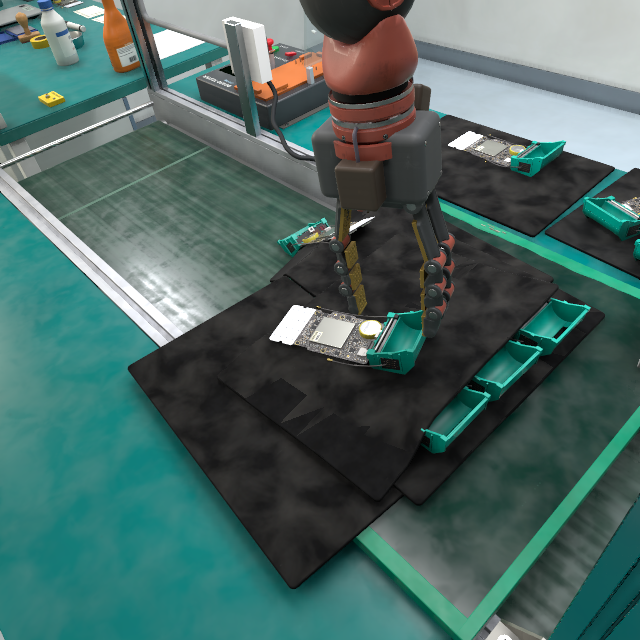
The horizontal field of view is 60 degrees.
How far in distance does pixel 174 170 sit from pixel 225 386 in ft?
2.15

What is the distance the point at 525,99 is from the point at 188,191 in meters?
2.24

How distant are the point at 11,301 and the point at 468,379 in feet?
2.10

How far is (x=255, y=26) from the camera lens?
2.968ft

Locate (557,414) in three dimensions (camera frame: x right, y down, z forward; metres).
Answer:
(0.234, 0.093, 0.546)

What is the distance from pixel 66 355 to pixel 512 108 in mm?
2551

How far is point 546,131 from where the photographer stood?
2.47m

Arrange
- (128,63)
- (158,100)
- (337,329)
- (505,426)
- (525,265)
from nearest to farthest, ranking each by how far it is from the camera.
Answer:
(505,426) → (337,329) → (525,265) → (158,100) → (128,63)

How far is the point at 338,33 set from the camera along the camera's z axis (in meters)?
0.36

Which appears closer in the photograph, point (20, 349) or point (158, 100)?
point (20, 349)

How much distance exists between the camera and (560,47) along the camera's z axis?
2.60 m

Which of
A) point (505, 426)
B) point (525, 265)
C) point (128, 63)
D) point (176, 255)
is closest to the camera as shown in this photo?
point (505, 426)

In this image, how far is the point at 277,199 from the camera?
3.278 ft

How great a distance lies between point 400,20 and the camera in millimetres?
352

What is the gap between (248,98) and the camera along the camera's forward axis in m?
0.99

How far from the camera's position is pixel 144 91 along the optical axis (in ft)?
8.90

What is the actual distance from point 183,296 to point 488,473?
51.6 centimetres

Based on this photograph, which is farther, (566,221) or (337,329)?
(566,221)

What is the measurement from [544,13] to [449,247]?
2668mm

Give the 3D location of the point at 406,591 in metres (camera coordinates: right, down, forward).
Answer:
(0.071, 0.222, 0.454)

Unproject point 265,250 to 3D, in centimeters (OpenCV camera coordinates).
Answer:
(-8.8, -11.2, 89.5)

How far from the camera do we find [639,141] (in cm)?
233.4

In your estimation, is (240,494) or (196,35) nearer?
(240,494)
